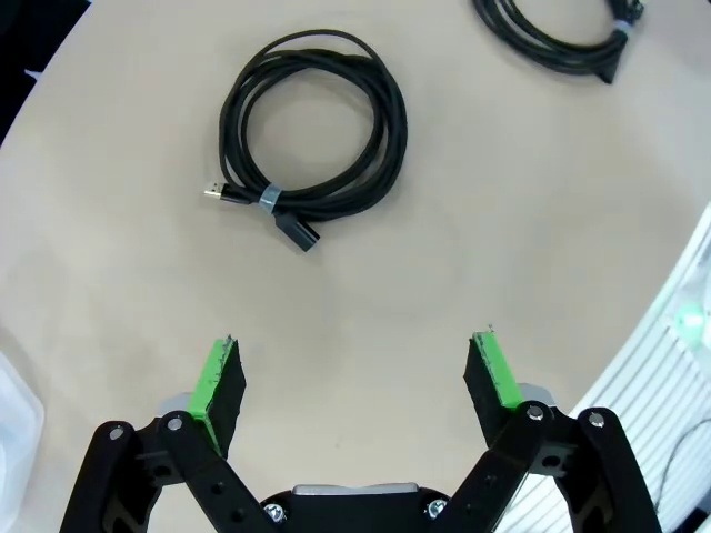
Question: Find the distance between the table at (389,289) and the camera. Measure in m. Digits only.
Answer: 0.294

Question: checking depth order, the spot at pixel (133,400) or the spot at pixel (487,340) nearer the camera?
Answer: spot at pixel (487,340)

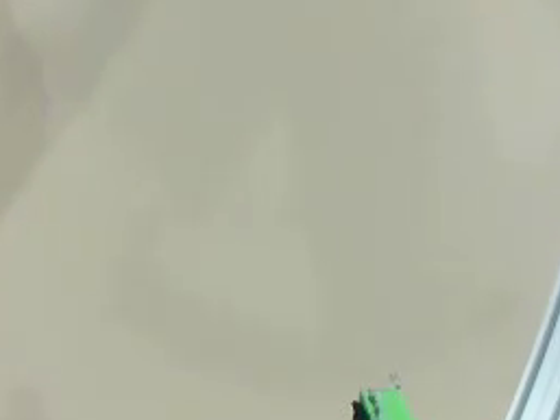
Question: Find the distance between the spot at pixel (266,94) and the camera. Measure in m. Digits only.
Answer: 0.413

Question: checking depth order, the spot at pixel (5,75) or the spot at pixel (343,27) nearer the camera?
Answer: spot at pixel (5,75)

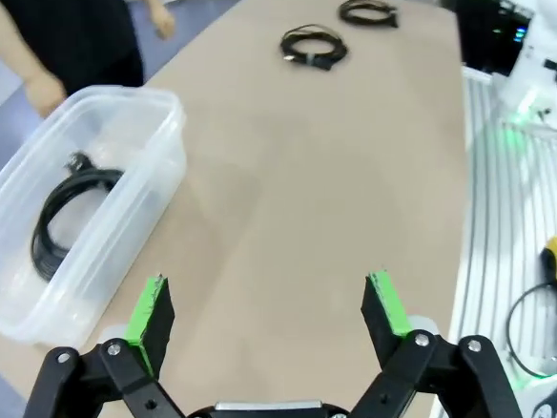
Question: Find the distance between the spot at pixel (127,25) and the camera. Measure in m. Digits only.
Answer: 0.753

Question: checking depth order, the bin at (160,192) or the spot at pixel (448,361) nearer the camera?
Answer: spot at pixel (448,361)

